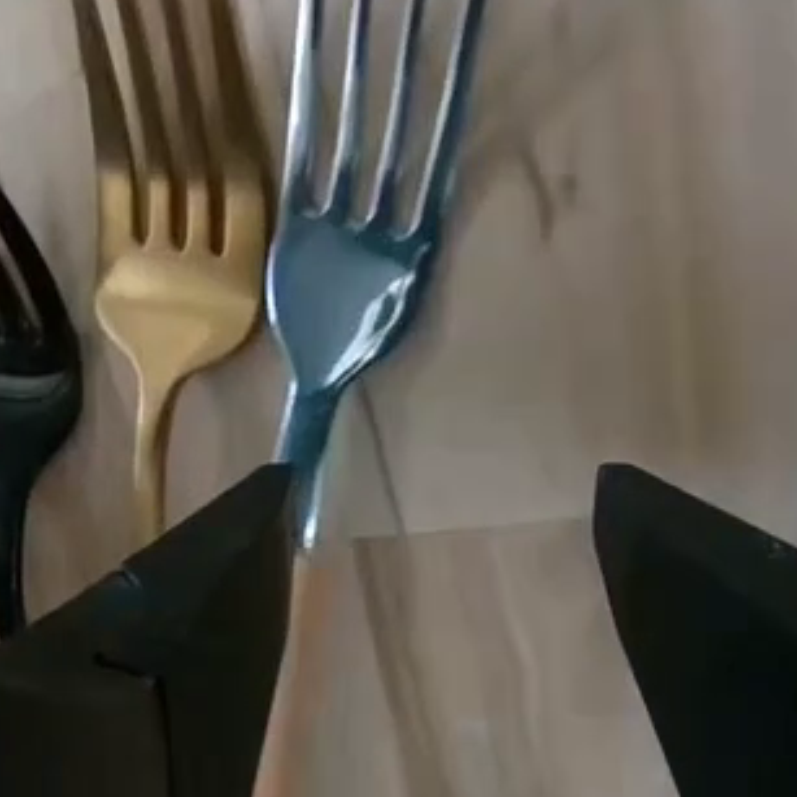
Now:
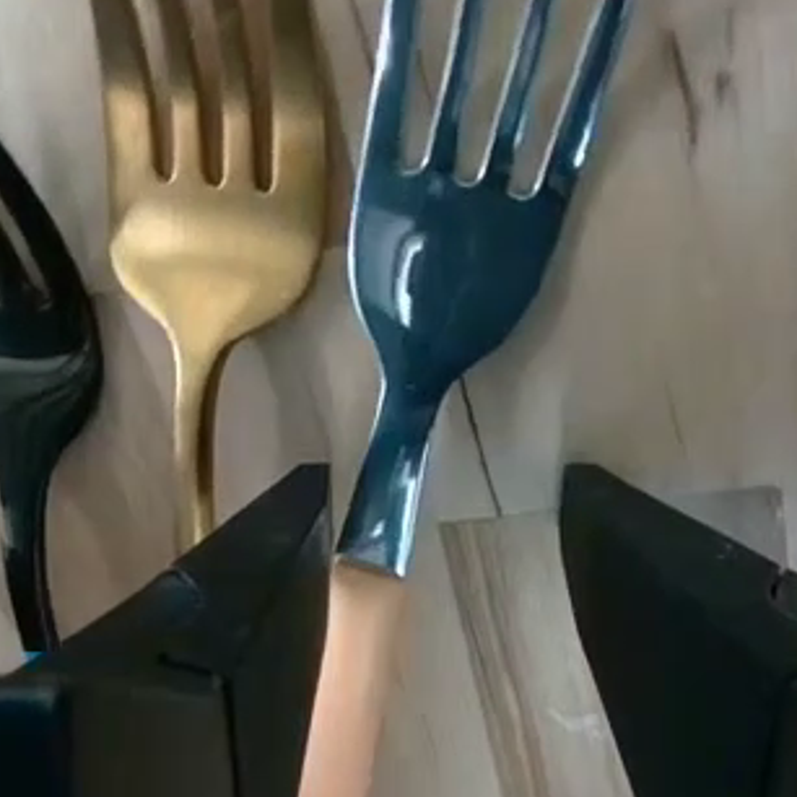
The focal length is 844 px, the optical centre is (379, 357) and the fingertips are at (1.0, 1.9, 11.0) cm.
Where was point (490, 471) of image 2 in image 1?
[394, 491]
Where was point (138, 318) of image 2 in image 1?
[113, 353]
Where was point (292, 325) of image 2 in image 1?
[238, 370]
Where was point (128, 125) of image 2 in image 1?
[115, 201]
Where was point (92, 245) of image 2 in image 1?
[81, 295]
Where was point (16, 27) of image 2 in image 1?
[35, 130]
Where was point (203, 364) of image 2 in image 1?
[161, 393]
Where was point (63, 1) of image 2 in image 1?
[70, 110]
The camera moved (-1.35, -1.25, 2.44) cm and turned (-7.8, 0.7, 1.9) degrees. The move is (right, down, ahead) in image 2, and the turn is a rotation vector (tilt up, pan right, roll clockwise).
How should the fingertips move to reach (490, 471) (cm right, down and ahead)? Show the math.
Match in image 1: (394, 491)
Lens distortion: small
Without the rotation = (394, 491) rotated by (7.8, -0.7, -1.9) degrees = (386, 375)
Disparity in x = 386 - 490 = -104 px
Pixels from centre = 386 - 379 = 7 px
Depth = (focal length × move right - pixels from centre × move ahead) / disparity = (844 × (-1.35) - 7 × 2.44) / (-104) = (-1139.4 - 17.08) / (-104) = -1156.48 / (-104) = 11.1 cm
Right of the camera = (x - centre x) × depth / focal length = (490 - 379) × 11.1 / 844 = 1.5 cm
Down from the camera = (y - centre y) × depth / focal length = (471 - 357) × 11.1 / 844 = 1.5 cm
From the fingertips = (right, down, depth) - fingertips = (1.5, 1.5, 11.1) - (1.0, 1.9, 11.0) = (0.5, -0.4, 0.1) cm
Is that point where the fingertips would close? yes
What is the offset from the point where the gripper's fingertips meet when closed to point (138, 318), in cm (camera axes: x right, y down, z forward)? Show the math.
Match in image 1: (113, 353)
Lens distortion: small
Without the rotation = (113, 353) rotated by (7.8, -0.7, -1.9) degrees = (97, 246)
Disparity in y = 246 - 318 = -72 px
Pixels from centre = 246 - 357 = -111 px
Depth = (focal length × move down - pixels from centre × move ahead) / disparity = (844 × (-1.25) - (-111) × 2.44) / (-72) = (-1055 - (-270.84)) / (-72) = -784.16 / (-72) = 10.9 cm
Right of the camera = (x - centre x) × depth / focal length = (138 - 379) × 10.9 / 844 = -3.1 cm
Down from the camera = (y - centre y) × depth / focal length = (318 - 357) × 10.9 / 844 = -0.5 cm
From the fingertips = (right, down, depth) - fingertips = (-3.1, -0.5, 10.9) - (1.0, 1.9, 11.0) = (-4.1, -2.4, -0.1) cm
Is that point where the fingertips would close? no
